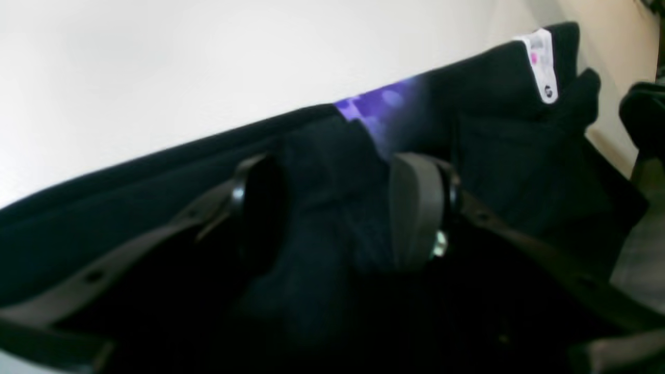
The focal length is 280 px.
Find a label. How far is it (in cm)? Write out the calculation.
Position in the image: (536, 40)
Endpoints: (530, 34), (557, 90)
Span in the image = √((557 - 530)² + (90 - 34)²) = 62 px
Physical span ≈ 4.6 cm
Depth = focal length × physical span / span in the image = 280 × 4.6 / 62 = 20.8 cm
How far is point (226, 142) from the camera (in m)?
0.119
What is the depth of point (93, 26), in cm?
10.7
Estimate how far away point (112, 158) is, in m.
0.100
